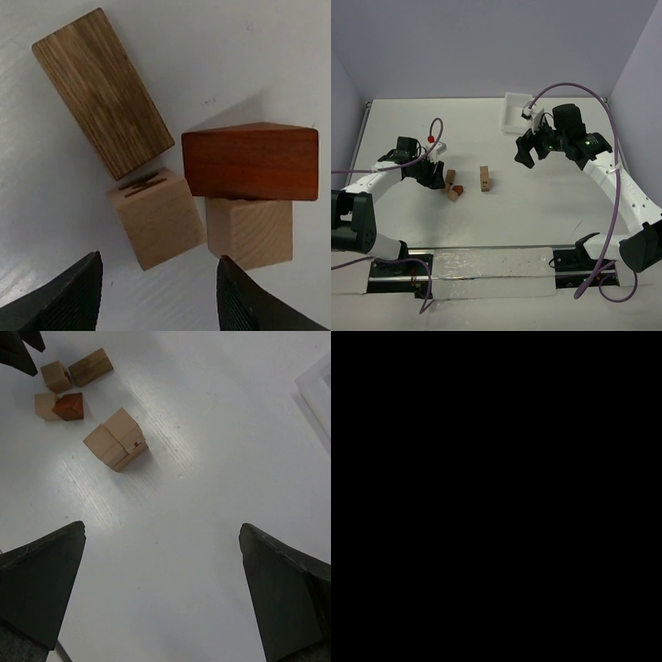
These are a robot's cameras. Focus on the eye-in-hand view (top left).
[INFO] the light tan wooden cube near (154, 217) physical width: 1.2 inches
